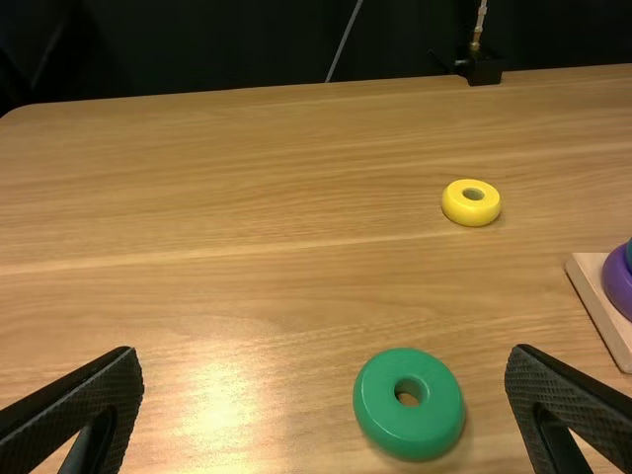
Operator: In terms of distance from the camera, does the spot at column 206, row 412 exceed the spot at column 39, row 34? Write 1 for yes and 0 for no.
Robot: 0
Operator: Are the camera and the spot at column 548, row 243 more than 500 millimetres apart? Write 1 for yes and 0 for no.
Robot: 0
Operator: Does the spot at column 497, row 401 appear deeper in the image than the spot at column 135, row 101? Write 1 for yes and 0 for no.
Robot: 0
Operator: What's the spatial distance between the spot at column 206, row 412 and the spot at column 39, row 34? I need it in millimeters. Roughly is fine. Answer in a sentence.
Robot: As the crow flies, the spot at column 206, row 412 to the spot at column 39, row 34 is 627 millimetres.
